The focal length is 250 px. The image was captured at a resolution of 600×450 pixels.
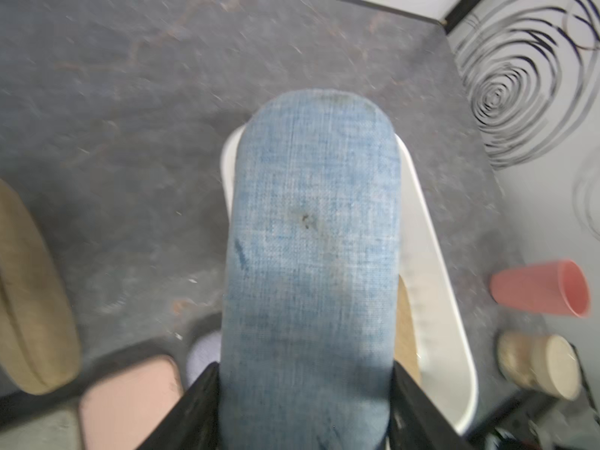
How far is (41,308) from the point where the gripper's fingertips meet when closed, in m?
0.20

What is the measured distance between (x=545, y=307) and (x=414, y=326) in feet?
0.71

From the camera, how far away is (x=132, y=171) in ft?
0.90

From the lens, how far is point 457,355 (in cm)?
30.9

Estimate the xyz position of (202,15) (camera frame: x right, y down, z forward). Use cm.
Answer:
(-13.3, -26.7, 34.8)

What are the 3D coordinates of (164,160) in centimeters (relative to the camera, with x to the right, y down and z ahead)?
(-15.3, -6.8, 28.8)

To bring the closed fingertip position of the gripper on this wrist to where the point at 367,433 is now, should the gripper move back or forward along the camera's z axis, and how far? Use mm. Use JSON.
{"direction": "back", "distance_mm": 17}

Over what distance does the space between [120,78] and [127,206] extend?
0.14 m

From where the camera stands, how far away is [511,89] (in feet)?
1.78

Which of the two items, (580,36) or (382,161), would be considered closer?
(382,161)

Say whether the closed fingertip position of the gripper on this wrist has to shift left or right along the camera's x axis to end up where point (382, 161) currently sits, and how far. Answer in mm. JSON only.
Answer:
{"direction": "right", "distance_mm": 26}

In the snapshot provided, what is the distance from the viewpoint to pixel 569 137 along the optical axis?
1.561 feet

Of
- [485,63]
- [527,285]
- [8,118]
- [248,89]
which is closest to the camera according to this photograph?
[8,118]

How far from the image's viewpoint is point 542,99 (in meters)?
0.50

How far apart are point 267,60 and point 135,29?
0.16m

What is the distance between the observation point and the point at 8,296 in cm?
17.4

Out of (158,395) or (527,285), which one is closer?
(158,395)

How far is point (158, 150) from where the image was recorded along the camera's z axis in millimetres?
288

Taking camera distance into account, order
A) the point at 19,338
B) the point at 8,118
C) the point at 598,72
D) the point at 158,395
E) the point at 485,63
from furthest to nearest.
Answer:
the point at 485,63 → the point at 598,72 → the point at 8,118 → the point at 158,395 → the point at 19,338

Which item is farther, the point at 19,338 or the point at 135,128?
the point at 135,128

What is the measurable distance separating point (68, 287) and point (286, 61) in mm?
377

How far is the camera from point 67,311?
7.89 inches

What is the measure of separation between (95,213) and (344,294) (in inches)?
11.03

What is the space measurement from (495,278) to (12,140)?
679 mm

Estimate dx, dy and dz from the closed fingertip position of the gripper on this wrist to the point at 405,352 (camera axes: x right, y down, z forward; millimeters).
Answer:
(129, 96, 214)

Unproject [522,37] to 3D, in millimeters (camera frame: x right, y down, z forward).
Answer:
(458, -362, 516)

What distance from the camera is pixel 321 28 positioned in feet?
1.42
